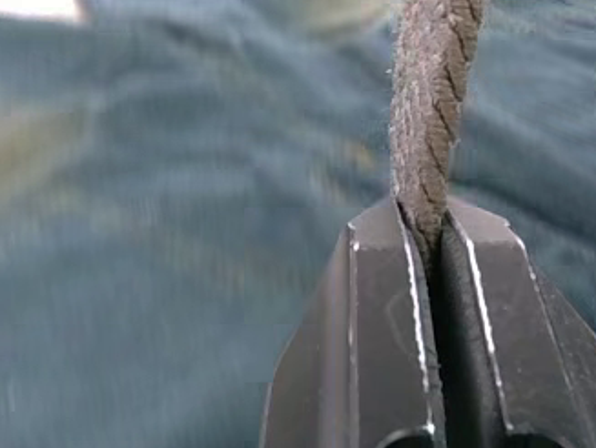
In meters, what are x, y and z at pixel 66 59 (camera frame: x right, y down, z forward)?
(-0.115, -0.083, 0.364)

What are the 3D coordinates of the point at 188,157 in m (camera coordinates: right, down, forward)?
(-0.043, -0.027, 0.292)

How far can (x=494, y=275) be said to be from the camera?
0.239 ft

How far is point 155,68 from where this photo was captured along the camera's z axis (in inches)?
13.61

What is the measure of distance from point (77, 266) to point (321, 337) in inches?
7.48

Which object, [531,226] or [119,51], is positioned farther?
[119,51]

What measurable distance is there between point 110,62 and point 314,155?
130 millimetres

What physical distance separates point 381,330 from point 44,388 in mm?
160

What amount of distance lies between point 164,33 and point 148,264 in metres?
0.174

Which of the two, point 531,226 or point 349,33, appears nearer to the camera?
point 531,226

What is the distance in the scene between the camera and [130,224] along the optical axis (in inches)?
10.29

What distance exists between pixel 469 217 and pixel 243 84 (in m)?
0.260

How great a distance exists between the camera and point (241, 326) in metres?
0.219

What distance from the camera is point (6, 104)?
13.14 inches

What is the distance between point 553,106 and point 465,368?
285 mm

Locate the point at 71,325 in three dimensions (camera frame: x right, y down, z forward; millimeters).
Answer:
(-67, 30, 223)

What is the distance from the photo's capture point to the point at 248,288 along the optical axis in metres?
0.233

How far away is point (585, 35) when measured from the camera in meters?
0.394

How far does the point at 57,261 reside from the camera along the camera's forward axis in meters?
0.247

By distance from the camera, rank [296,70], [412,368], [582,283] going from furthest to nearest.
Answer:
[296,70] > [582,283] > [412,368]

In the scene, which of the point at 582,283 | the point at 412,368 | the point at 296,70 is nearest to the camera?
the point at 412,368

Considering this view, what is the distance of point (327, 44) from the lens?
370 millimetres

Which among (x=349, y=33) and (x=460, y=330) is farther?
(x=349, y=33)
